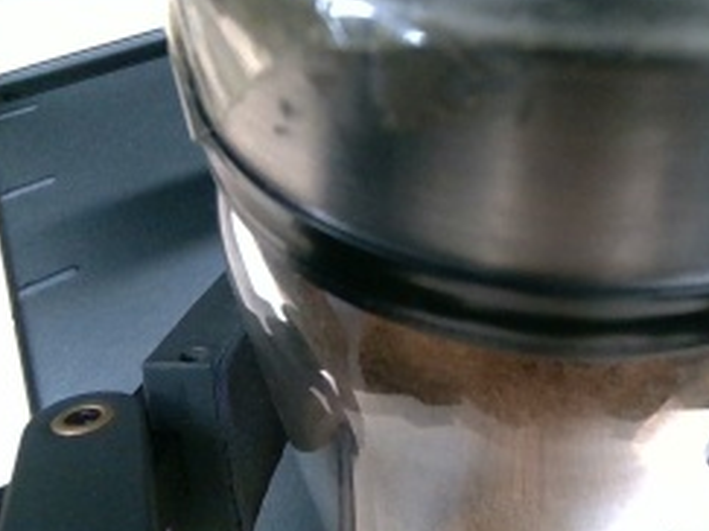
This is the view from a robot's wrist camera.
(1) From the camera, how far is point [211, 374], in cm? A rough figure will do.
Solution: 7 centimetres
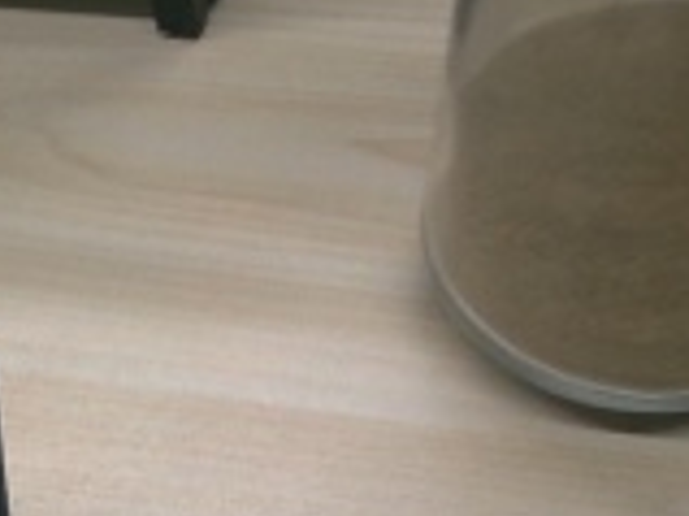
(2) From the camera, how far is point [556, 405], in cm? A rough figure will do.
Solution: 11 centimetres
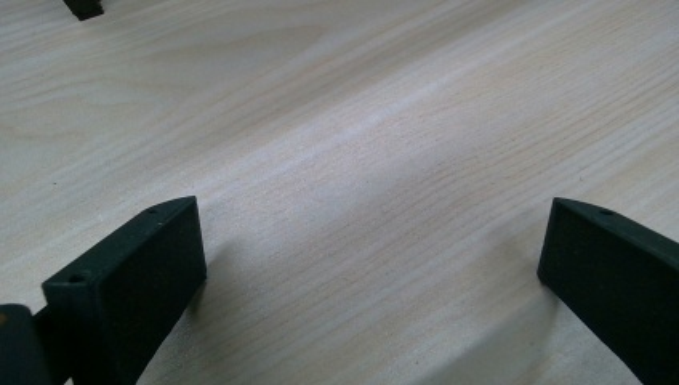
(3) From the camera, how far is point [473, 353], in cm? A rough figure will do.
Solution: 12 centimetres
